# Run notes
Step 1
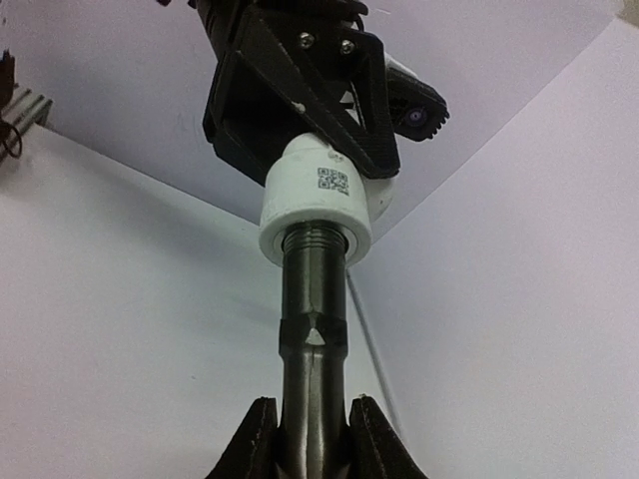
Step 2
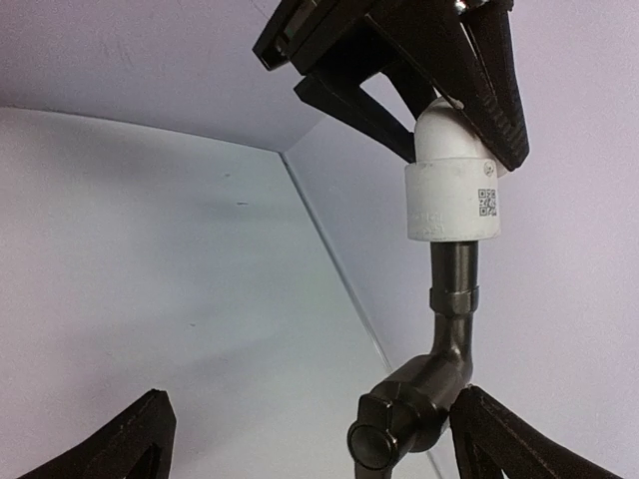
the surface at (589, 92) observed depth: 46.0 cm
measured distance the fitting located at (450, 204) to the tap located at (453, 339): 4.6 cm
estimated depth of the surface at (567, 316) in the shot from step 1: 44.1 cm
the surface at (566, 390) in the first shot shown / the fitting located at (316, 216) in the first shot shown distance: 54.3 cm
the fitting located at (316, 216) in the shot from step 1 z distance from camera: 10.1 cm
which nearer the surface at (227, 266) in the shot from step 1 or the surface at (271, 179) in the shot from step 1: the surface at (271, 179) in the shot from step 1
